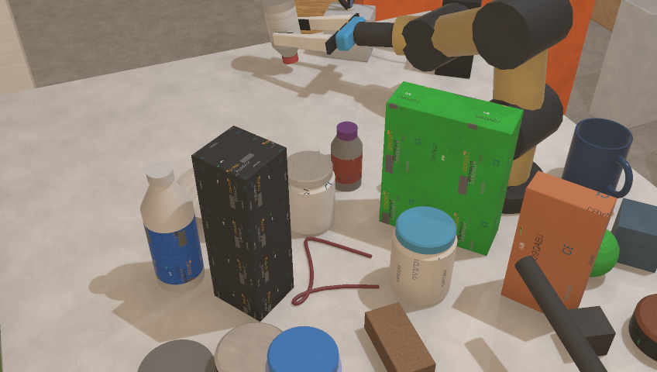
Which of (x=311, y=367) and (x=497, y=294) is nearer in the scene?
(x=311, y=367)

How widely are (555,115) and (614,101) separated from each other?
1858 millimetres

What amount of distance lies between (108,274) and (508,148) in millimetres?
523

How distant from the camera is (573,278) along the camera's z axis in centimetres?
75.2

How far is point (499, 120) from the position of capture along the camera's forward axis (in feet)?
2.559

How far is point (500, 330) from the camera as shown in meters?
0.788

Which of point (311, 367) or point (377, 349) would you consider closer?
point (311, 367)

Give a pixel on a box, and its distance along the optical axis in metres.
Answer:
(245,219), 0.698 metres

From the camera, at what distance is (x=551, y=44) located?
2.719 feet

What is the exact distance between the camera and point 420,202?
881 mm

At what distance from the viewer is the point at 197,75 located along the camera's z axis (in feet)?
4.109

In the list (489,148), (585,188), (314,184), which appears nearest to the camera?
(585,188)

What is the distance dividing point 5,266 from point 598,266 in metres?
0.753

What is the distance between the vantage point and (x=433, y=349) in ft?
2.520

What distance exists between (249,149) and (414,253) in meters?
0.225

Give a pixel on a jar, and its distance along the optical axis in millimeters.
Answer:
(422,255), 763 millimeters

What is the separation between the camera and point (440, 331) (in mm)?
788

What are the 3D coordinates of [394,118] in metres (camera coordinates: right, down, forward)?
(0.081, -0.083, 0.820)

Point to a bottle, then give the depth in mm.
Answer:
(282,22), 1179 mm

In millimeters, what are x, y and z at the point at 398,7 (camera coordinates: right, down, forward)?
(199, -506, 1890)
